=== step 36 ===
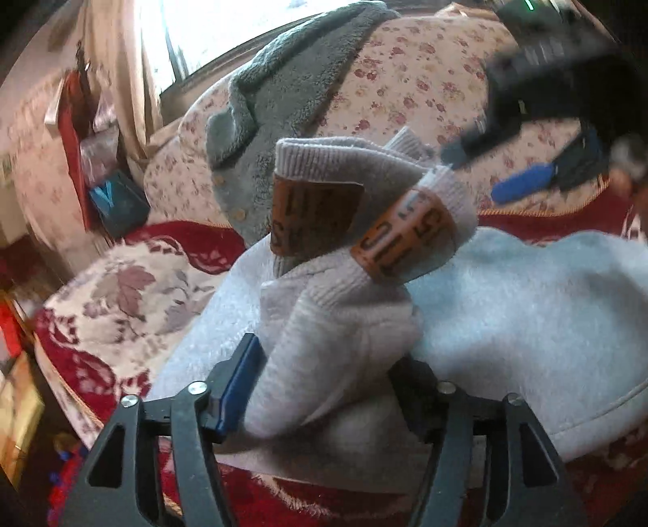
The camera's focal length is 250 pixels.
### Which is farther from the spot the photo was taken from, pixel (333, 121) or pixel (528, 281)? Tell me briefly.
For pixel (333, 121) versus pixel (528, 281), the deeper object is pixel (333, 121).

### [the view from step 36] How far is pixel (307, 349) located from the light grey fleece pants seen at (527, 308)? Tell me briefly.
The distance separating pixel (307, 349) and the light grey fleece pants seen at (527, 308) is roughly 18.4cm.

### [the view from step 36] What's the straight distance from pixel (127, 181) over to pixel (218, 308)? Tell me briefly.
Between pixel (127, 181) and pixel (218, 308), the distance is 101.7cm.

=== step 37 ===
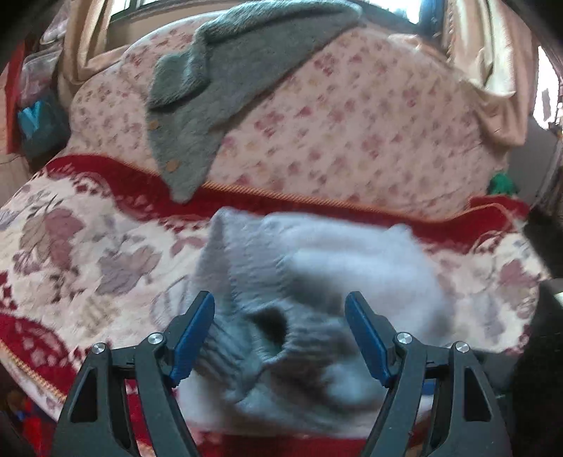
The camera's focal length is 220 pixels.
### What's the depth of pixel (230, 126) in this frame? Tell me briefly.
From the viewpoint of this photo, pixel (230, 126) is 44.9cm away.

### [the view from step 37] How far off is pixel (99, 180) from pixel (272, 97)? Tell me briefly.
Pixel (272, 97) and pixel (99, 180) sit about 45.2cm from each other.

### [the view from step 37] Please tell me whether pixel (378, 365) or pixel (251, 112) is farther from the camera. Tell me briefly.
When pixel (378, 365) and pixel (251, 112) are compared by camera distance, the farther is pixel (251, 112).

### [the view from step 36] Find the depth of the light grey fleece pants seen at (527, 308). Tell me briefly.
The light grey fleece pants seen at (527, 308) lies at roughly 14.8cm from the camera.

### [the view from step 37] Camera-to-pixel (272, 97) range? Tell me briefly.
Relative to the camera, pixel (272, 97) sits at a depth of 43.4cm.

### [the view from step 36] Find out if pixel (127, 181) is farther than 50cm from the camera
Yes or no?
yes

